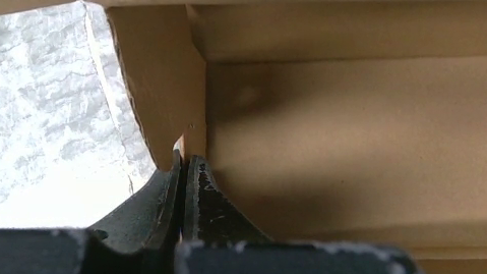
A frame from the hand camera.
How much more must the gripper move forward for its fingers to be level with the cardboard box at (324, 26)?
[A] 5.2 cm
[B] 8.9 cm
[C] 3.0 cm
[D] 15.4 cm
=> A
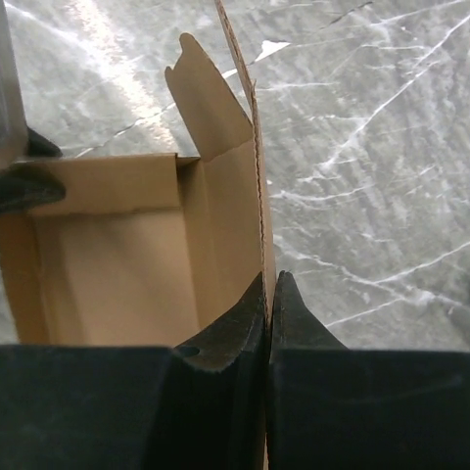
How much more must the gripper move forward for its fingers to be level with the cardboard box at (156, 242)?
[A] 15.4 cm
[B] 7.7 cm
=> B
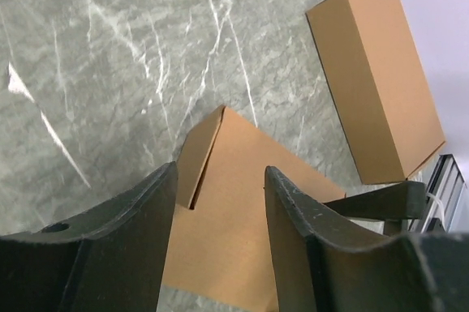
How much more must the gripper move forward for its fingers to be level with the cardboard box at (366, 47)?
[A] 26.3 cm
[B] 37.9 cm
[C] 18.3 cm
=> A
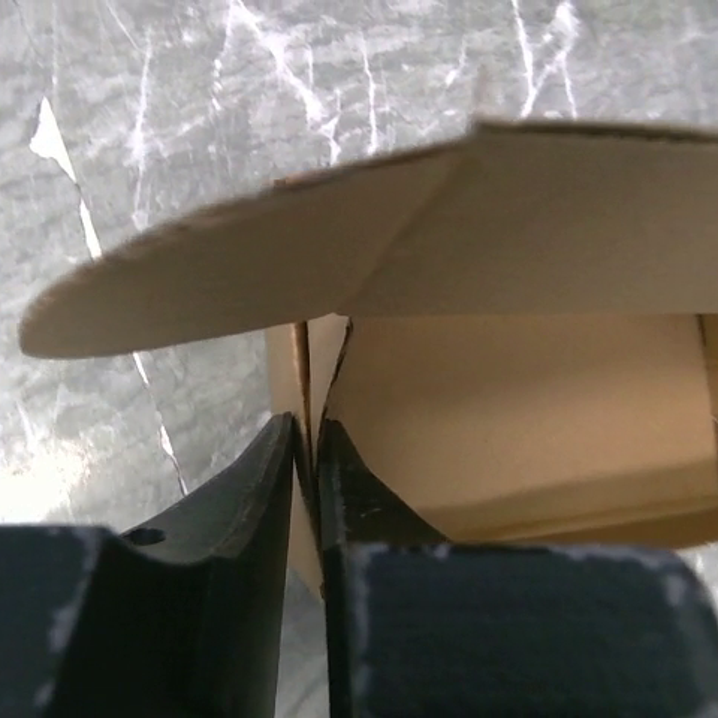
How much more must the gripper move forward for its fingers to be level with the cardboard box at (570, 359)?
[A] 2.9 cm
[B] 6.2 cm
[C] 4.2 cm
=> B
